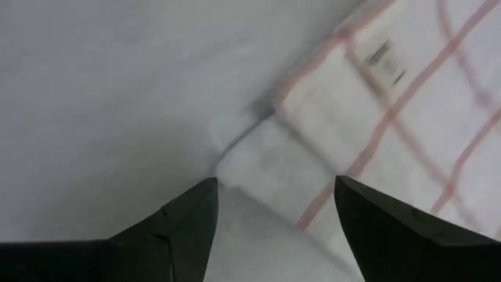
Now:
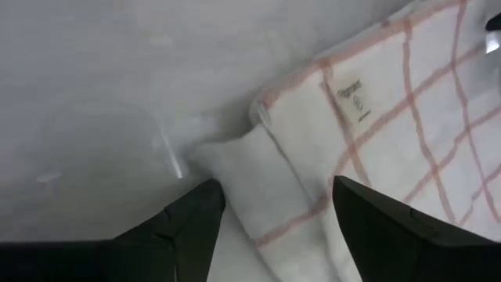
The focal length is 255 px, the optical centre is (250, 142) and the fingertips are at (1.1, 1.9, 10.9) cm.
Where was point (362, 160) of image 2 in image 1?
[405, 123]
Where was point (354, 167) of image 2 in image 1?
[396, 132]
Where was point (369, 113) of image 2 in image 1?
[404, 73]
